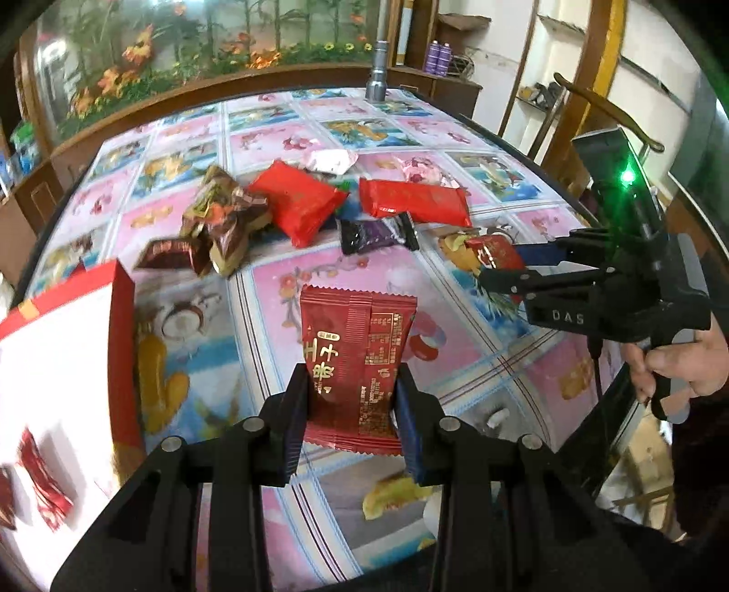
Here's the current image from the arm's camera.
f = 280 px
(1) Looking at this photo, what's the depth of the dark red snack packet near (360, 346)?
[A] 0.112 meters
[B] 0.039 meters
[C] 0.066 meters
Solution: A
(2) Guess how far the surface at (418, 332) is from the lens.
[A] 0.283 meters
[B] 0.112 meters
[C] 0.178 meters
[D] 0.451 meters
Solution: C
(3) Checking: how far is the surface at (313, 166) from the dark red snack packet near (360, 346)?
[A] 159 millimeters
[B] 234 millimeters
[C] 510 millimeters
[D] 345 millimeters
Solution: B
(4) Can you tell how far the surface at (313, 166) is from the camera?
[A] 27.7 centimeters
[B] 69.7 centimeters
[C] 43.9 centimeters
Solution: A
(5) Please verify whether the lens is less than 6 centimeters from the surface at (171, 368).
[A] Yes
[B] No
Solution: B
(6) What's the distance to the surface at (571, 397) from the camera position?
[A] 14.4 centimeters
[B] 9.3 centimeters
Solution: A
